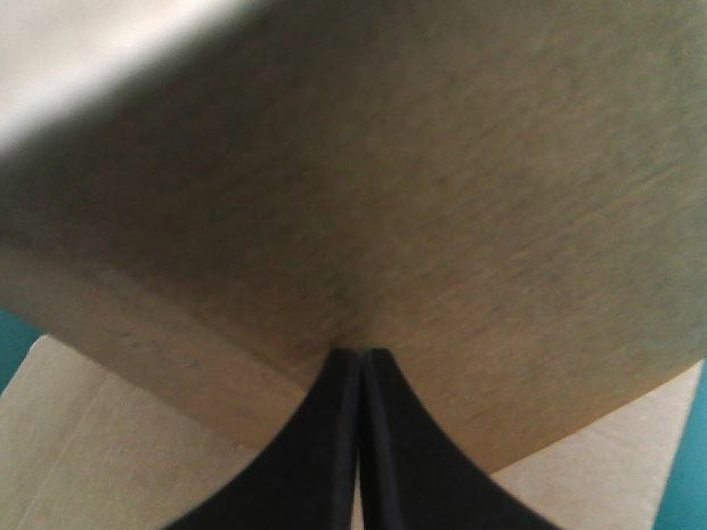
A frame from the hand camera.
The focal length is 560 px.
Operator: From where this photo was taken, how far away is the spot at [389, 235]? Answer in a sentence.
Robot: The estimated depth of the spot at [389, 235] from the camera is 4 inches.
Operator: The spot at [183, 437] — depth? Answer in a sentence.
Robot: From where the picture was taken, the spot at [183, 437] is about 11 inches away.
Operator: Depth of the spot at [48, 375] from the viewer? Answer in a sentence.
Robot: From the viewpoint of this photo, the spot at [48, 375] is 14 inches away.
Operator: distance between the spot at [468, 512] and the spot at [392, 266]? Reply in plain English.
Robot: Straight-line distance, the spot at [468, 512] to the spot at [392, 266]: 2 inches.
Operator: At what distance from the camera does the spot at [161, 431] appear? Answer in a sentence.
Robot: The image puts the spot at [161, 431] at a depth of 12 inches.
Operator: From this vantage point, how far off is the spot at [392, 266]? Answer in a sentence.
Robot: The camera sees the spot at [392, 266] at a depth of 4 inches.
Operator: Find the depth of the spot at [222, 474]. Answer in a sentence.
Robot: The spot at [222, 474] sits 11 inches from the camera.
